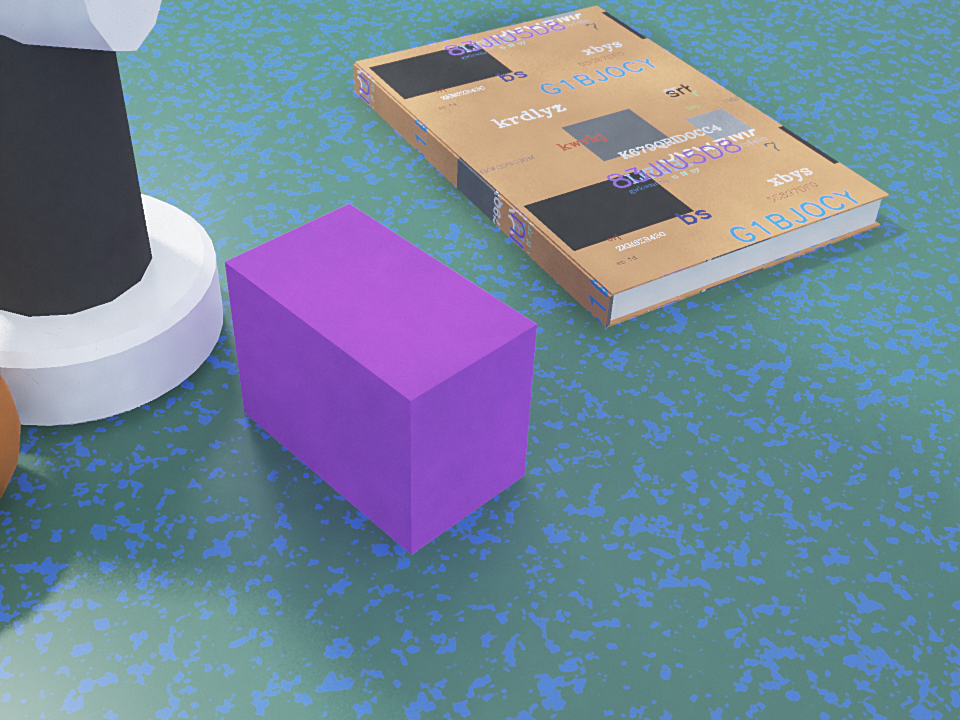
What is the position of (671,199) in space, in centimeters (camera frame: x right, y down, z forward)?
(8.6, -7.2, 52.8)

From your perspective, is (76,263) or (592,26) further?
(592,26)

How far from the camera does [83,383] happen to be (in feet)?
1.364

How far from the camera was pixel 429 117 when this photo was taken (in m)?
0.578

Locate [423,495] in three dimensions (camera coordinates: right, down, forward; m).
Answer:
(-0.018, 0.043, 0.376)

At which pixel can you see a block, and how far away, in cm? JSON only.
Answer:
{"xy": [383, 371], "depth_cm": 35.5}

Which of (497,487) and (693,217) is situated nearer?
(497,487)

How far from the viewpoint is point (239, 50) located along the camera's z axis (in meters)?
0.663

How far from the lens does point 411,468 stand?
1.192 ft

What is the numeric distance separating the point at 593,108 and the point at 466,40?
9.6 cm

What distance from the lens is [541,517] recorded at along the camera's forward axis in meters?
0.404

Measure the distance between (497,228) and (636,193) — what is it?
64 millimetres

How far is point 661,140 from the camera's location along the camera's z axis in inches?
22.37

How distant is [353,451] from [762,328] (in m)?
0.192

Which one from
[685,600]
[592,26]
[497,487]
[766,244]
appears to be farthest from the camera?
[592,26]

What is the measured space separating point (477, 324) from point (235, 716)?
5.41 inches

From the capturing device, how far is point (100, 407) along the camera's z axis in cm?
42.5

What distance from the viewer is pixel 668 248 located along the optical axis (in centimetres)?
49.9
